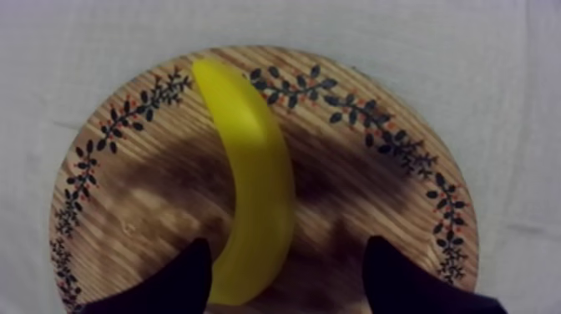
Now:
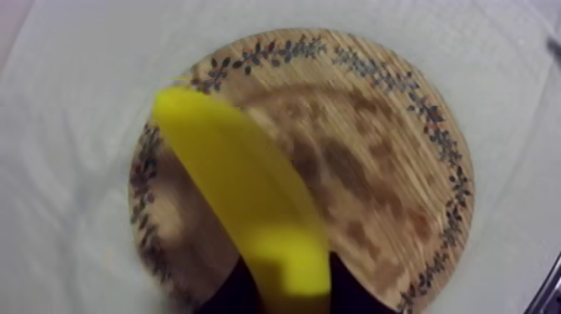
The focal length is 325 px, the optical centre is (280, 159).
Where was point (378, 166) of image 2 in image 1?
[316, 212]
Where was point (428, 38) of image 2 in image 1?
[332, 8]
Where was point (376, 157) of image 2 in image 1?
[310, 202]
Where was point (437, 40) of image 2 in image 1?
[345, 5]
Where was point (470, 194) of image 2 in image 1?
[463, 200]
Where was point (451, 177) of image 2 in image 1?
[428, 189]
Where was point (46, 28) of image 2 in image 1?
out of view
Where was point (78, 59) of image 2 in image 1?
out of view
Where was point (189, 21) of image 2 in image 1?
[52, 109]
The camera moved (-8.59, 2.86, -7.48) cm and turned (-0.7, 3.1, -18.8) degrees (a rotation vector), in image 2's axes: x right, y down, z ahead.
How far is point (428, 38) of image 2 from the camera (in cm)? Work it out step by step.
Same point in image 1: (332, 8)
Lens distortion: too large to triangulate
Depth by eye ~ 26.4 cm
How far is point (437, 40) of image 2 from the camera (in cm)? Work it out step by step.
Same point in image 1: (345, 5)
Lens distortion: too large to triangulate
Depth by eye ~ 26.3 cm
